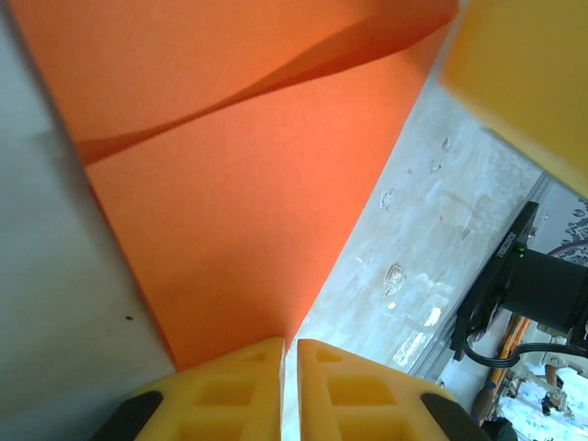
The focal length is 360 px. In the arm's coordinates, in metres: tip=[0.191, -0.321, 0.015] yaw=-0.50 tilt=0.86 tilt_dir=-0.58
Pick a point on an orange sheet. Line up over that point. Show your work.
Orange sheet: at (235, 156)
Where the gripper would land: (279, 347)
Error right in the picture ≈ -0.009 m
Error up in the picture ≈ 0.054 m
Picture right, in the arm's axes = (cos(yaw), sin(yaw)) = (cos(-0.50), sin(-0.50)) = (0.878, -0.479)
Picture up, in the arm's axes = (-sin(yaw), cos(yaw)) = (0.479, 0.878)
Move = error right × picture right + error up × picture up = -0.009 × (0.878, -0.479) + 0.054 × (0.479, 0.878) = (0.018, 0.052) m
Target = tip + move = (0.191, -0.321) + (0.018, 0.052) = (0.209, -0.269) m
Distance to move = √(0.018² + 0.052²) = 0.055 m
Lined up already (within 0.02 m)? 0.055 ≥ 0.02, so no
